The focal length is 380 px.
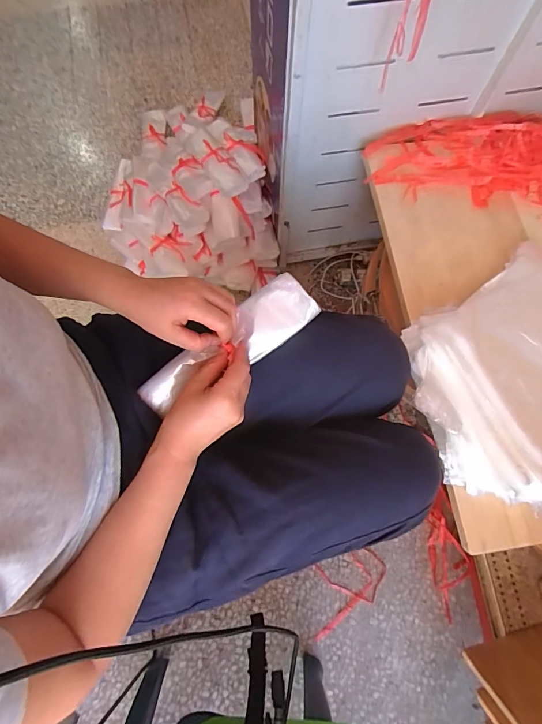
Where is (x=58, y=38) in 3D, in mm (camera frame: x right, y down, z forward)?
(-710, -1079, 1270)

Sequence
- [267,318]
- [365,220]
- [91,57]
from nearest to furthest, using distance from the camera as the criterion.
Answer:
[267,318], [365,220], [91,57]

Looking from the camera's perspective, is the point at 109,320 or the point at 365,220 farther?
the point at 365,220

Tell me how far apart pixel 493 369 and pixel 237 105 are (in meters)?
1.152

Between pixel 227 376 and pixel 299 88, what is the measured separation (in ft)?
1.513

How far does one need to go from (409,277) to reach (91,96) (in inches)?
47.03

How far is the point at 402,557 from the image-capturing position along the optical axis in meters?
0.845

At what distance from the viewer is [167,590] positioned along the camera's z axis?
40.7cm

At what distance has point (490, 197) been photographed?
2.121 ft

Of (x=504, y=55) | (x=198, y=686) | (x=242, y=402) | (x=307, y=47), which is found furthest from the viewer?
(x=198, y=686)

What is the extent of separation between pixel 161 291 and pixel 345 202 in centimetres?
60.3

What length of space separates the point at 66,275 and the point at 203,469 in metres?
0.263

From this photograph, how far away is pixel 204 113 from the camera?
3.666 ft

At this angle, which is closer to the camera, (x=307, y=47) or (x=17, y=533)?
(x=17, y=533)

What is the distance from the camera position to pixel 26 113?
3.847 ft

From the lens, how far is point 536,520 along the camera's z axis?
50.6 cm

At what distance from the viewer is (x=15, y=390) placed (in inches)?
10.38

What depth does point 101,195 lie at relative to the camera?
1.089m

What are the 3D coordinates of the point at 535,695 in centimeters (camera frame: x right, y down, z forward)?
(38.7, 48.7, 55.5)

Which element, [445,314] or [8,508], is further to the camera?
[445,314]

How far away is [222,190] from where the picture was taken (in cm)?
88.4

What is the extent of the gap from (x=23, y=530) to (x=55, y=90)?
57.64 inches

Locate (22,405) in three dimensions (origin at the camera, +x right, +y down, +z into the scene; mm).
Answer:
(-174, 30, 265)
